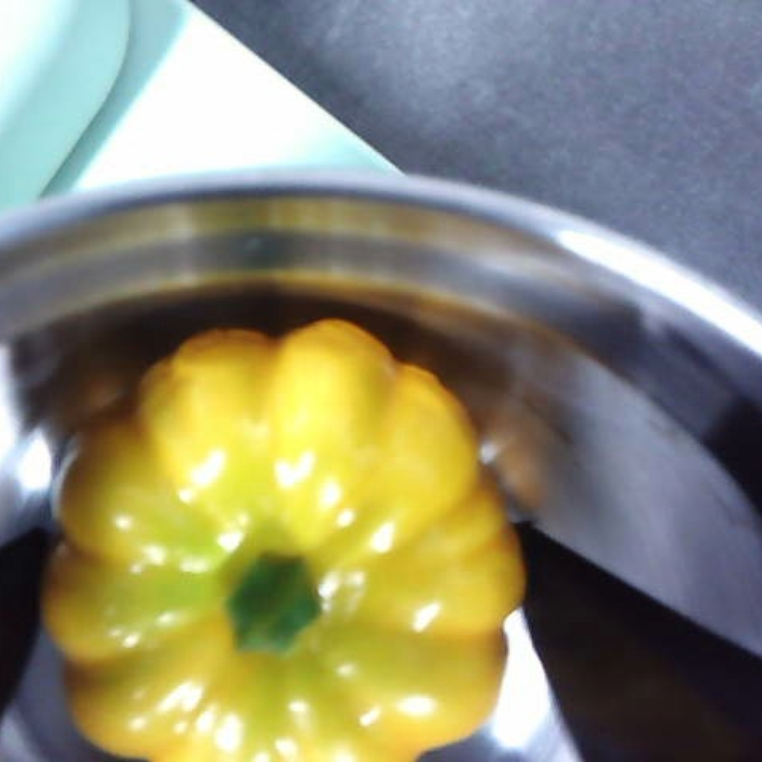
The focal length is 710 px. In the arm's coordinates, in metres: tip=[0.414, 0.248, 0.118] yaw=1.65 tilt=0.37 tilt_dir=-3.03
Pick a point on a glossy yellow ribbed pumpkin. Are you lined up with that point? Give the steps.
Glossy yellow ribbed pumpkin: pixel (283, 621)
Going straight down, the gripper lands at: (286, 550)
Error right in the picture ≈ 0.000 m
Error up in the picture ≈ -0.001 m
Picture right, in the arm's axes = (cos(yaw), sin(yaw)) = (cos(1.65), sin(1.65)) = (-0.079, 0.997)
Picture up, in the arm's axes = (-sin(yaw), cos(yaw)) = (-0.997, -0.079)
Move = error right × picture right + error up × picture up = 0.000 × (-0.079, 0.997) + (-0.001) × (-0.997, -0.079) = (0.001, 0.000) m
Target = tip + move = (0.414, 0.248) + (0.001, 0.000) = (0.415, 0.248) m
Length of the move = √(0.001² + 0.000²) = 0.001 m
Lined up (within 0.02 m)? 0.001 < 0.02, so yes
